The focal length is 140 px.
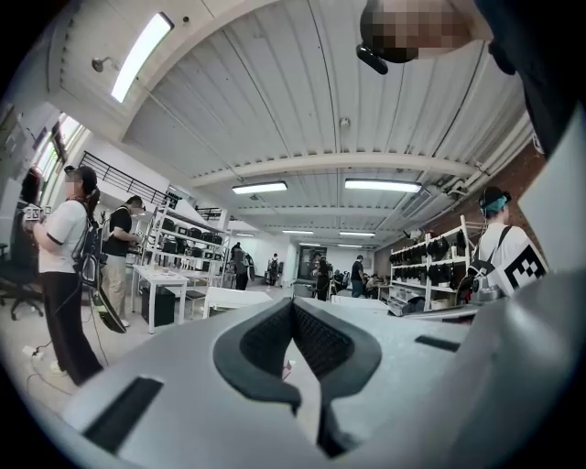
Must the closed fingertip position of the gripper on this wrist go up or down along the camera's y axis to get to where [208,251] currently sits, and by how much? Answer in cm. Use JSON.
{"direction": "down", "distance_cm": 45.4}

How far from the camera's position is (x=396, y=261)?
3.37m

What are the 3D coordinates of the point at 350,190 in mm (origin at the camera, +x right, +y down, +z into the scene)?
(1306, -906, 2838)

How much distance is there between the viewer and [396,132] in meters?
1.27

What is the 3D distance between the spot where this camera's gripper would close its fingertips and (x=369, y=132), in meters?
2.12

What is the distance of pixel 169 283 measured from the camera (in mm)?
1423

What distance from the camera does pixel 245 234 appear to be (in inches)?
211.26

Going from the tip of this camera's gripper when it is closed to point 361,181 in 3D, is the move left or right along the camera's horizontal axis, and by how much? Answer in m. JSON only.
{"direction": "right", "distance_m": 1.036}

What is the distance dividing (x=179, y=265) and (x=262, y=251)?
2973mm

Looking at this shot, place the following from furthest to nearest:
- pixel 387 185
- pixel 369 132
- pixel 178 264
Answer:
pixel 178 264 → pixel 387 185 → pixel 369 132

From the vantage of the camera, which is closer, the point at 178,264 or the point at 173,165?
the point at 173,165

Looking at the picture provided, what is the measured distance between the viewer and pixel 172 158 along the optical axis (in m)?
2.12

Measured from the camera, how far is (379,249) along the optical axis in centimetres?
483.8

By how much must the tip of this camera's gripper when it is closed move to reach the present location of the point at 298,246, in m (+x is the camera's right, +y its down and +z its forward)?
(0.264, 0.546, 5.315)

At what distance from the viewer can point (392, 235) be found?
436.7 cm

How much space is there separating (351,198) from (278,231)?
291.4cm

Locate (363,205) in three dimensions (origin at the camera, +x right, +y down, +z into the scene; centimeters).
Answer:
(193.2, -69.7, 336.9)

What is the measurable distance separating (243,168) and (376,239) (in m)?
5.07

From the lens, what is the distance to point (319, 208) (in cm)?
386.8

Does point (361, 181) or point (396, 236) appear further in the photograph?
point (396, 236)

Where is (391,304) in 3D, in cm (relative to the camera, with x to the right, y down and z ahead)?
(278.9, 203.0, 306.6)

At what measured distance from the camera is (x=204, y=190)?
10.832 ft

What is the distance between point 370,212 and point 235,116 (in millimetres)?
3661

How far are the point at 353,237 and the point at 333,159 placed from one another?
12.364ft

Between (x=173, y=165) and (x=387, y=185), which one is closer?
(x=387, y=185)

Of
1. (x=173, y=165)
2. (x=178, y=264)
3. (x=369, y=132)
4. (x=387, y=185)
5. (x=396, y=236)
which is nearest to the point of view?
(x=369, y=132)

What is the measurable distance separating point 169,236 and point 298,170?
117.41 inches
